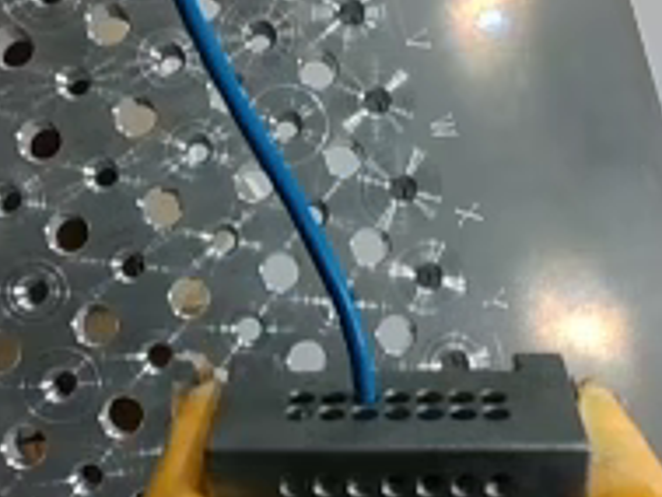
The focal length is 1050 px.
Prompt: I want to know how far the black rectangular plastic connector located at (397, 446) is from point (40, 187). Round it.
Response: about 14 centimetres

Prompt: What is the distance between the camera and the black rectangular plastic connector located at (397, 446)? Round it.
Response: about 10 centimetres

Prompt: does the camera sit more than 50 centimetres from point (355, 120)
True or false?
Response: false

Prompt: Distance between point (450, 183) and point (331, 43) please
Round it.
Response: about 4 centimetres

